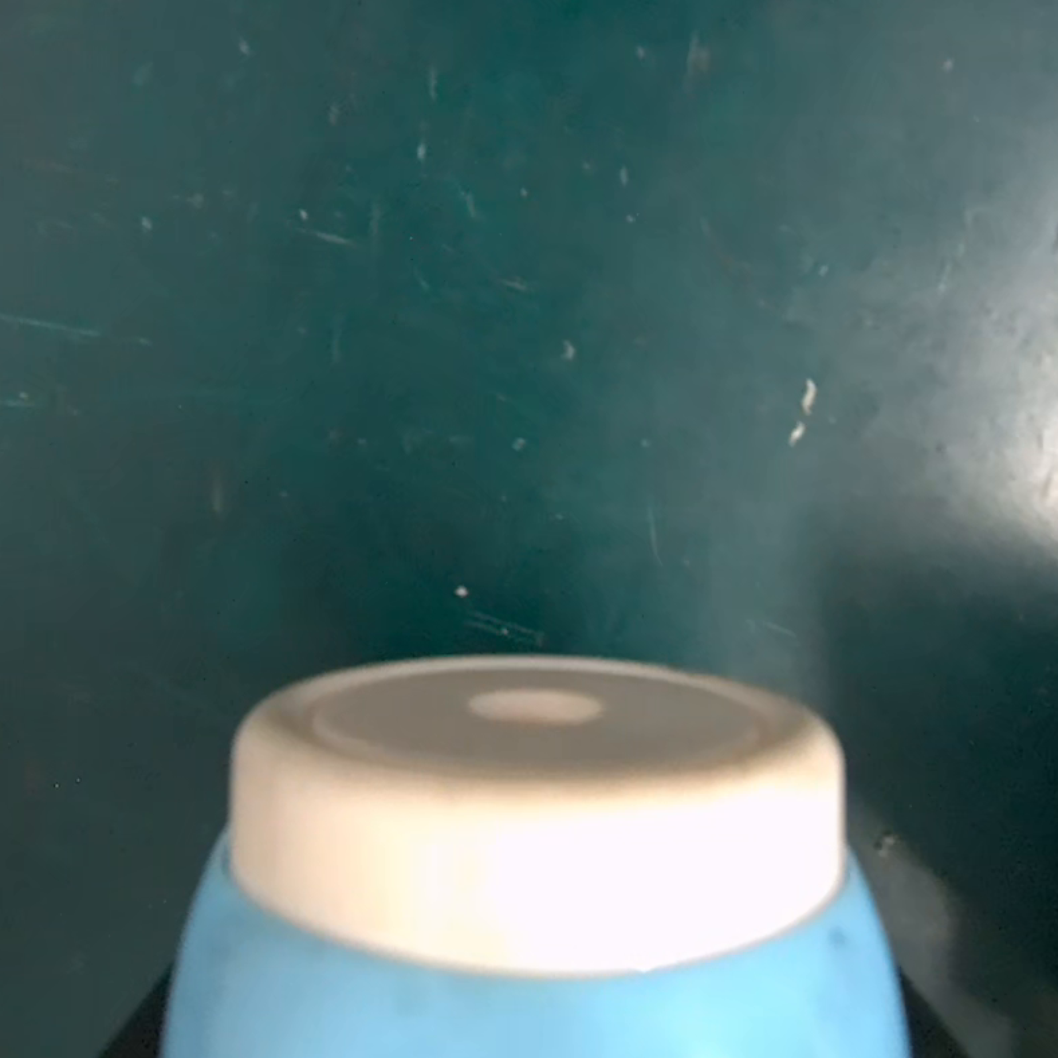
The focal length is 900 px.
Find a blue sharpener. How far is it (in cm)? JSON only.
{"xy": [535, 1050], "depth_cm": 5.7}
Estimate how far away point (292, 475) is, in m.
0.130
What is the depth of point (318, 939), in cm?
6.3
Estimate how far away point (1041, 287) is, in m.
0.125
